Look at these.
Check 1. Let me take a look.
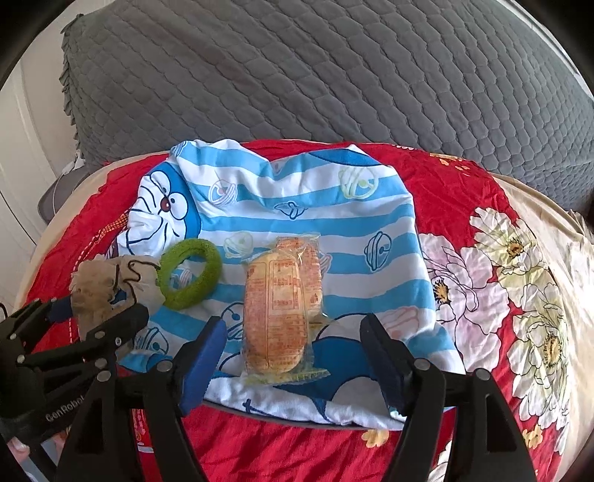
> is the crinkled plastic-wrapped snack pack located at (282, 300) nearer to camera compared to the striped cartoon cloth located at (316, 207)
Yes.
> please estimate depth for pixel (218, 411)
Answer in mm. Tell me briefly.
Close to 145 mm.
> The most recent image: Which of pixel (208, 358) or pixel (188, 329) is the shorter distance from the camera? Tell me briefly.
pixel (208, 358)
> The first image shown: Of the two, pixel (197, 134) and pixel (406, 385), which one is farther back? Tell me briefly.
Farther: pixel (197, 134)
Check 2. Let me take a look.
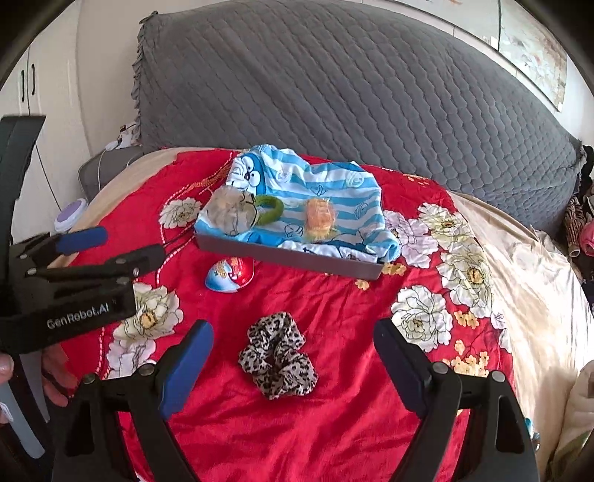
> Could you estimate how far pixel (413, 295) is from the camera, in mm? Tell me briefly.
It's about 303 mm away.
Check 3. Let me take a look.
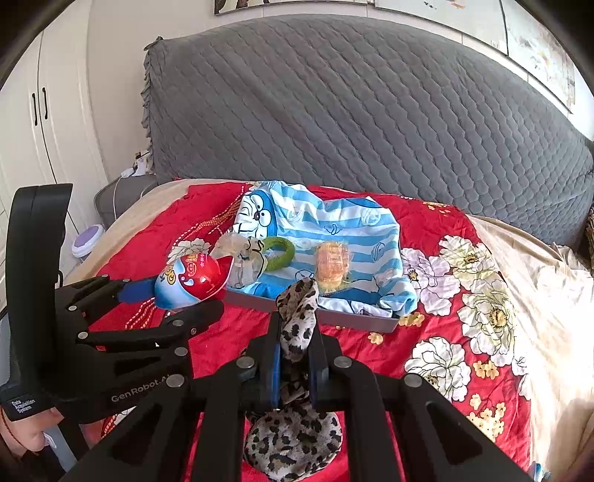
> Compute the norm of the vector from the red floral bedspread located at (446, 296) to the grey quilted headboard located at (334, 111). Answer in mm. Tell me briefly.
Best guess: 543 mm.
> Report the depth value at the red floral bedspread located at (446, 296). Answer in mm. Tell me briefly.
The camera is 317 mm from the red floral bedspread located at (446, 296).
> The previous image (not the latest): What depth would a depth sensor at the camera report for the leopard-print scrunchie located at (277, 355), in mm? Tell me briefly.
I'd estimate 238 mm.
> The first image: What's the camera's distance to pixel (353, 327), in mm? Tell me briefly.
About 178 mm.
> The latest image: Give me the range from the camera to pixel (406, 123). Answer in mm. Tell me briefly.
506 mm, roughly.
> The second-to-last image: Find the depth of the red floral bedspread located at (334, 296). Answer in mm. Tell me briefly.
About 314 mm from the camera.
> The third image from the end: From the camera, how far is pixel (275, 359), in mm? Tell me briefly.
121 mm or so.
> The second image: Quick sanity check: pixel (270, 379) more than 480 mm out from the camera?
No.
